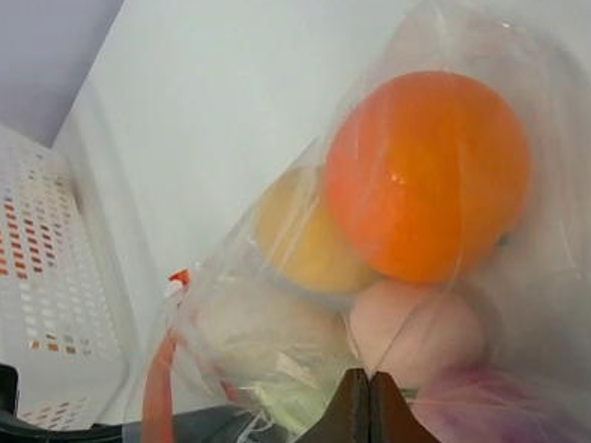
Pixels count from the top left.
Q: Would a hand coming straight in from the left edge of the frame pass the yellow ball at (321, 254)'s horizontal position before reaching the orange ball at (427, 171)'s? Answer in JSON.
A: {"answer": "yes"}
Q: Turn the picture a quarter turn clockwise: would the orange ball at (427, 171) be above or below the yellow ball at (321, 254)? Answer in JSON.
A: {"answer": "below"}
Q: If objects were handed over in order from the top of the image to the bottom, which of the yellow ball at (321, 254) or the orange ball at (427, 171) would be handed over last? Answer in JSON.
A: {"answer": "the yellow ball"}
